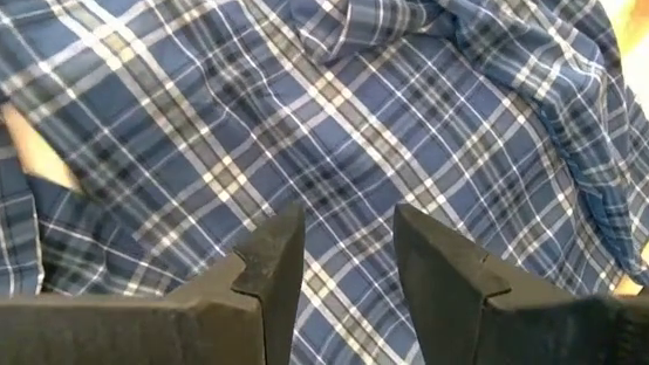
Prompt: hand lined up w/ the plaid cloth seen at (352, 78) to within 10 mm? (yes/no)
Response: No.

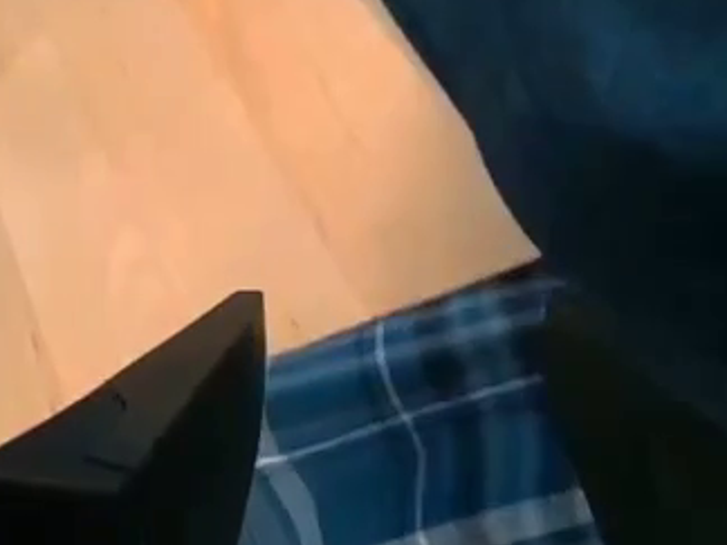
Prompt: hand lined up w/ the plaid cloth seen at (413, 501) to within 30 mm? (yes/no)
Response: No.

